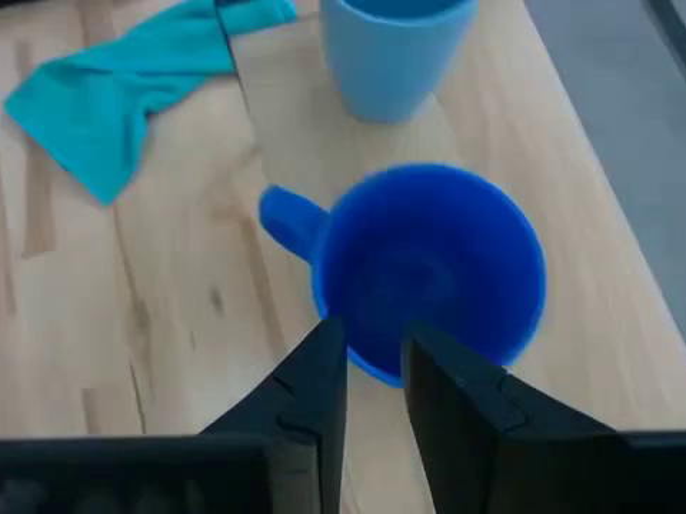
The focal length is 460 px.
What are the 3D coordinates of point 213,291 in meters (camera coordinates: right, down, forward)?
(-0.115, 0.031, 0.413)

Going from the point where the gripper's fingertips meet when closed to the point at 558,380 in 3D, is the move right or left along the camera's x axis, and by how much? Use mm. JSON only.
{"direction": "right", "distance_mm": 107}

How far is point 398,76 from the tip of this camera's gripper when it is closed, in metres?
0.164

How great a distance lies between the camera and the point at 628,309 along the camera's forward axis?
0.263m

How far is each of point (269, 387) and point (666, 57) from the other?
187.3 cm

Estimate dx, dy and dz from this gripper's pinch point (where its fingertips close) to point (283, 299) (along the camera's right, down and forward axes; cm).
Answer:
(-6.2, 1.9, 30.4)

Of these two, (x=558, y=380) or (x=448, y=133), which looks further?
(x=448, y=133)

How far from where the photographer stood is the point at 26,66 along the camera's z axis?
18.42 inches

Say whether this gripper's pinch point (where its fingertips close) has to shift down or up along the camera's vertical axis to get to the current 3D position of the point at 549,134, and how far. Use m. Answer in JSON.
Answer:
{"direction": "up", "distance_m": 0.094}

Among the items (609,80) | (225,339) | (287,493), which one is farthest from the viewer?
(609,80)

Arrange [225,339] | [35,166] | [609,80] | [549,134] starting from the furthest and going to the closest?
1. [609,80]
2. [35,166]
3. [225,339]
4. [549,134]

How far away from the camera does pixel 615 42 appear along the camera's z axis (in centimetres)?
149.3

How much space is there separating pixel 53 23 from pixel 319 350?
564 millimetres

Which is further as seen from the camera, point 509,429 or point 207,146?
point 207,146

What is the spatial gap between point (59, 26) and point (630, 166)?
4.789 ft

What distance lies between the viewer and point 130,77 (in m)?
0.447

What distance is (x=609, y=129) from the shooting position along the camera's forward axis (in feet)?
4.616

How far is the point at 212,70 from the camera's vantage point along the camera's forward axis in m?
0.458

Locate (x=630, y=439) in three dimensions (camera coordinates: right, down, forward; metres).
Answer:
(0.025, 0.016, 0.040)

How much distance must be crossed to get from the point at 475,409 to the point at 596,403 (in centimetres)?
22.3

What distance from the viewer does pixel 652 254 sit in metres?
1.304

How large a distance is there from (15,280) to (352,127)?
0.340m

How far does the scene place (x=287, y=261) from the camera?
0.422 metres

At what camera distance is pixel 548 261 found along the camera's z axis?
26.9 cm

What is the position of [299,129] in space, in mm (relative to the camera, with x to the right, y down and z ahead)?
(-27, -79, 288)

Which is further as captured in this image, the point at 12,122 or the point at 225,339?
the point at 12,122

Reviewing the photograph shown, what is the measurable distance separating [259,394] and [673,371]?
0.886 ft
